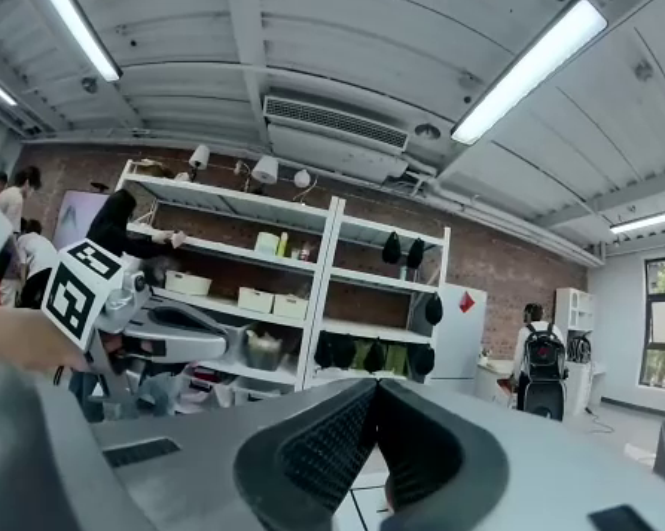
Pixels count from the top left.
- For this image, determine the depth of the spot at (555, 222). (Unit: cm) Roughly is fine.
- roughly 228 cm
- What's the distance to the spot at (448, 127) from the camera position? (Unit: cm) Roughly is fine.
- roughly 175 cm
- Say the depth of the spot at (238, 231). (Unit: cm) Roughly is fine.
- roughly 244 cm
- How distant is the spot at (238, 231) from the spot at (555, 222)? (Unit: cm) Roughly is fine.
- roughly 424 cm
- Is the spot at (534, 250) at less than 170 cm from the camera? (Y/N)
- N
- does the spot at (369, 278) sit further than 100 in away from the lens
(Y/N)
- N
